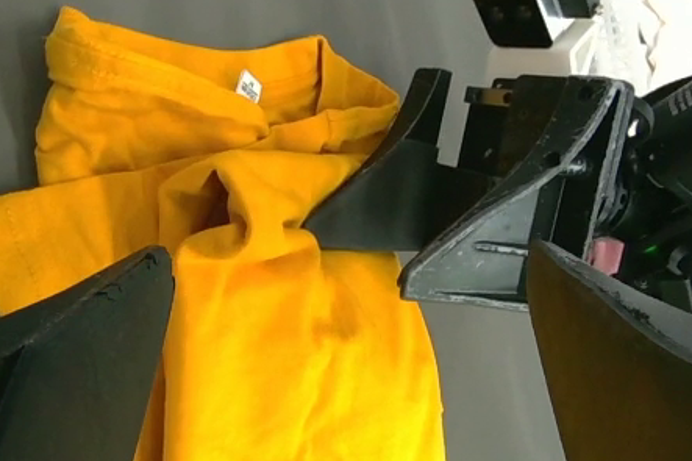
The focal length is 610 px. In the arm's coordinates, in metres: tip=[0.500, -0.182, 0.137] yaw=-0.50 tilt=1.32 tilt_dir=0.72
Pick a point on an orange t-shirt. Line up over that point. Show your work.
Orange t-shirt: at (256, 335)
Spot straight below the gripper: (91, 286)
Offset right in the picture ≈ 0.052 m
Offset up in the picture ≈ -0.016 m
Picture right, in the arm's axes = (cos(yaw), sin(yaw)) = (cos(-0.50), sin(-0.50)) = (0.878, -0.479)
Picture up, in the arm's axes = (-sin(yaw), cos(yaw)) = (0.479, 0.878)
Move = offset right × picture right + offset up × picture up = 0.052 × (0.878, -0.479) + (-0.016) × (0.479, 0.878) = (0.038, -0.039) m
New position = tip + move = (0.500, -0.182) + (0.038, -0.039) = (0.538, -0.221) m
Length of the move = √(0.038² + (-0.039)²) = 0.054 m
Lined up already (within 0.02 m)? 0.054 ≥ 0.02, so no
